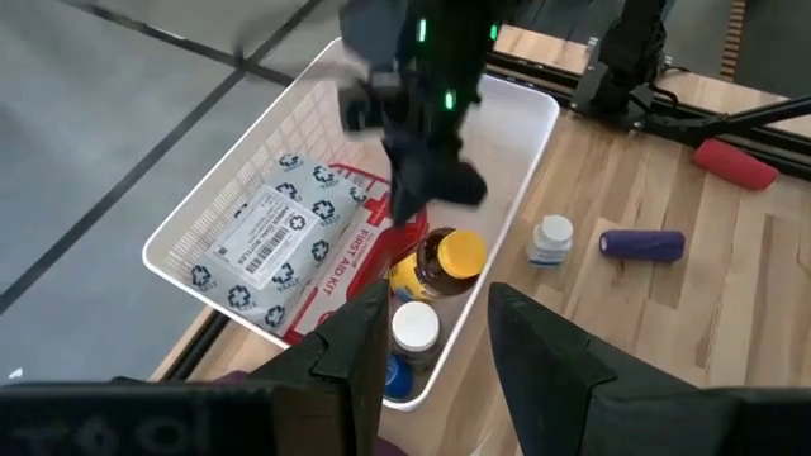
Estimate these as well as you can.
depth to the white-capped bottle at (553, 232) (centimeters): 52.4
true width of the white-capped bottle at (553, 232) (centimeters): 5.0
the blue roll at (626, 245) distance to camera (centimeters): 56.7
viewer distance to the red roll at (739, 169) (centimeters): 62.5
